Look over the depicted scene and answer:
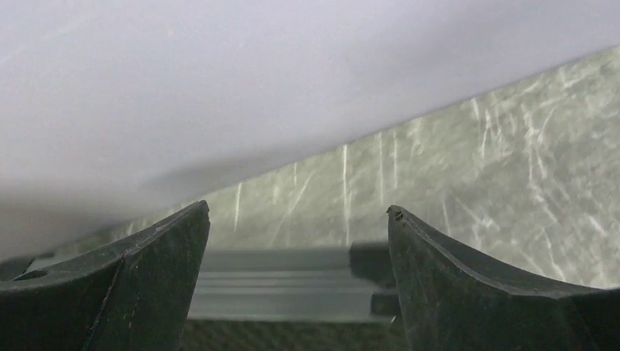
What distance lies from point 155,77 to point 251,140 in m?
0.141

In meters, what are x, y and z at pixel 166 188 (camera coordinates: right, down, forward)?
(-0.181, 0.016, 0.449)

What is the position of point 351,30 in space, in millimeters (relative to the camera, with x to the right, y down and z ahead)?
(31, -109, 267)

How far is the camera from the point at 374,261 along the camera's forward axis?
19.2 cm

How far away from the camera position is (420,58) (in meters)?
0.321

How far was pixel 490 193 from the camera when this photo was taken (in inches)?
15.44

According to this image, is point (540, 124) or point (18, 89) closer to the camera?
point (18, 89)

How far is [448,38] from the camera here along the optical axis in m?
0.304

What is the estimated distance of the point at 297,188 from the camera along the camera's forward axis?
459mm

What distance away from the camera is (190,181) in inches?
17.64

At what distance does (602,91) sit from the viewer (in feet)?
1.261

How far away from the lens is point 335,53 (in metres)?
0.288

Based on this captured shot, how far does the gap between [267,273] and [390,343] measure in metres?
0.075

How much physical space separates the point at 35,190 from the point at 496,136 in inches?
19.98

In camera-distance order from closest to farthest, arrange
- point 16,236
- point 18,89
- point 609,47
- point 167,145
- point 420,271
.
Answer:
point 420,271 → point 18,89 → point 167,145 → point 609,47 → point 16,236

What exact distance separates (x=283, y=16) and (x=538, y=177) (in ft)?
1.051

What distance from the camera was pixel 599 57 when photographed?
0.393 metres

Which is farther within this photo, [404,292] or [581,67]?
[581,67]

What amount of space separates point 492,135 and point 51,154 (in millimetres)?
452

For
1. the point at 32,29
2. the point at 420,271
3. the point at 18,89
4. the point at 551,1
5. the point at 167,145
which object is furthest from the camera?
the point at 167,145

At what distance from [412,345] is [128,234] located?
19.98 inches

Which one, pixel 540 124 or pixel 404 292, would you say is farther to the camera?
pixel 540 124

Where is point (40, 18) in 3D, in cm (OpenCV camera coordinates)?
(-14.9, -8.7, 19.3)
